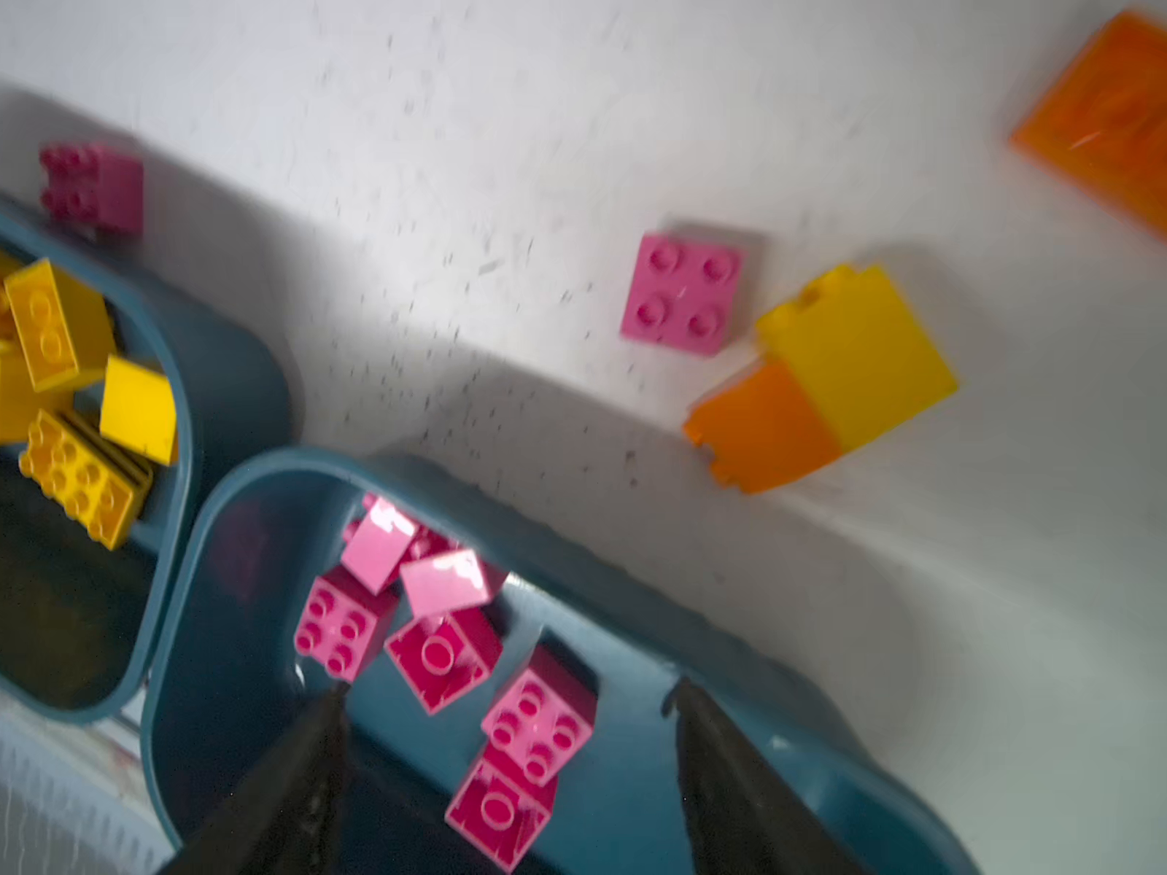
Which one's further back, the pink square brick at x=684, y=275 or the yellow brick at x=859, y=354? Format: JSON
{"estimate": "pink square brick"}
Verify: width of the pink square brick at x=684, y=275 > 2 in? Format: JSON
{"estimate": false}
